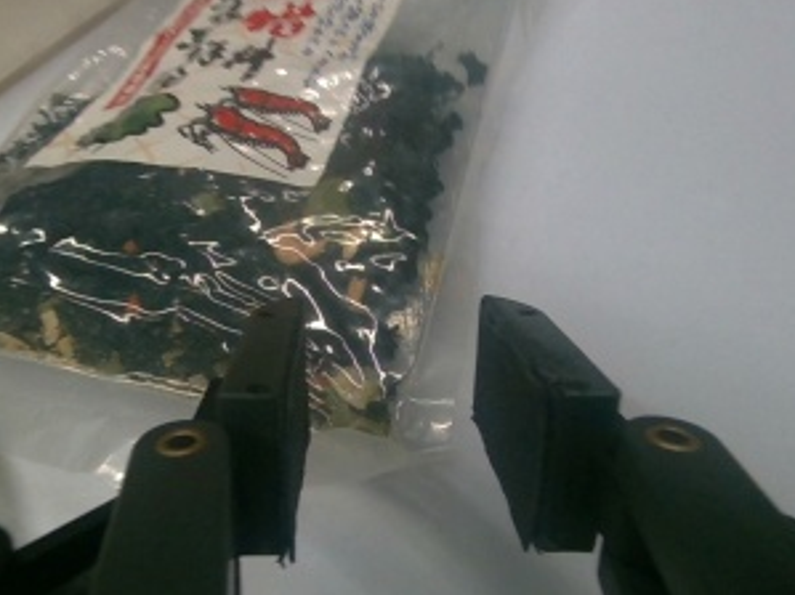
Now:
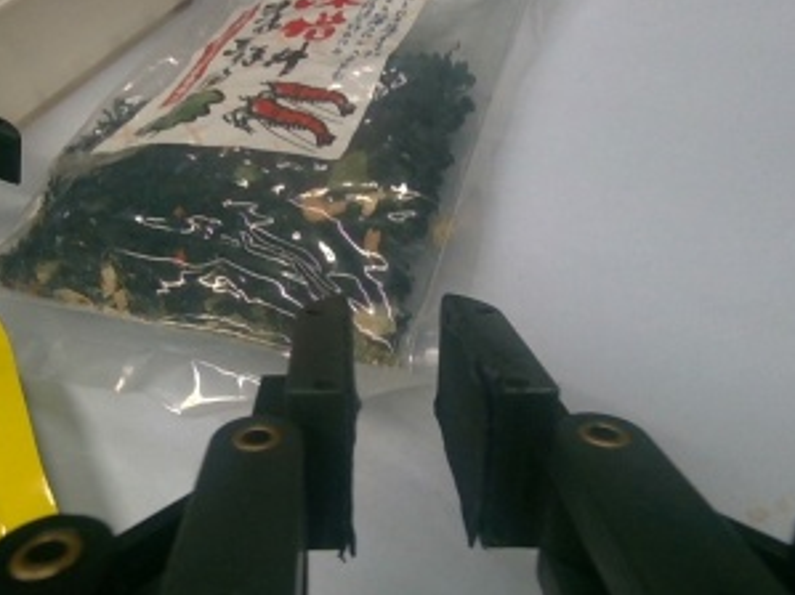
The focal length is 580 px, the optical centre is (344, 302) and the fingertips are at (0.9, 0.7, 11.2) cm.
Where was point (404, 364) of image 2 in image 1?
[396, 438]
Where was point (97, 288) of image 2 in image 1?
[37, 333]
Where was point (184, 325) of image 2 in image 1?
[142, 383]
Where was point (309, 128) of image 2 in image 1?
[279, 147]
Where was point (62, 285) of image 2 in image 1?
out of view
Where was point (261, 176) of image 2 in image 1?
[225, 206]
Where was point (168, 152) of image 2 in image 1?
[116, 171]
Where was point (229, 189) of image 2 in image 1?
[189, 221]
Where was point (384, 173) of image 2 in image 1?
[366, 206]
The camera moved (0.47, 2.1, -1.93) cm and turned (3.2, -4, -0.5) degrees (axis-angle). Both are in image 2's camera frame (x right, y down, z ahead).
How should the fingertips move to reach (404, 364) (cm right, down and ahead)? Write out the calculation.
Match in image 1: (396, 438)
Lens distortion: small
With the camera's turn undone = (396, 438) rotated by (-3.2, 4, 0.5) degrees = (437, 475)
Parallax in y = 475 - 364 = 111 px
Pixels from centre = 475 - 302 = 173 px
Depth = (focal length · move down - pixels from centre · move ahead) / parallax = (580 · 2.1 - 173 · (-1.93)) / 111 = (1218 - (-333.89)) / 111 = 1551.89 / 111 = 14.0 cm
Right of the camera = (x - centre x) · depth / focal length = (404 - 344) · 14.0 / 580 = 1.4 cm
Down from the camera = (y - centre y) · depth / focal length = (364 - 302) · 14.0 / 580 = 1.5 cm
From the fingertips = (right, down, depth) - fingertips = (1.4, 1.5, 14.0) - (0.9, 0.7, 11.2) = (0.5, 0.8, 2.8) cm
Between the fingers? no
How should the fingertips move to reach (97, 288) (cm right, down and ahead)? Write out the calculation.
Match in image 1: (37, 333)
Lens distortion: small
With the camera's turn undone = (37, 333) rotated by (-3.2, 4, 0.5) degrees = (85, 362)
Parallax in y = 362 - 288 = 74 px
Pixels from centre = 362 - 302 = 60 px
Depth = (focal length · move down - pixels from centre · move ahead) / parallax = (580 · 2.1 - 60 · (-1.93)) / 74 = (1218 - (-115.8)) / 74 = 1333.8 / 74 = 18.0 cm
Right of the camera = (x - centre x) · depth / focal length = (97 - 344) · 18.0 / 580 = -7.7 cm
Down from the camera = (y - centre y) · depth / focal length = (288 - 302) · 18.0 / 580 = -0.4 cm
From the fingertips = (right, down, depth) - fingertips = (-7.7, -0.4, 18.0) - (0.9, 0.7, 11.2) = (-8.6, -1.1, 6.8) cm
Between the fingers? no
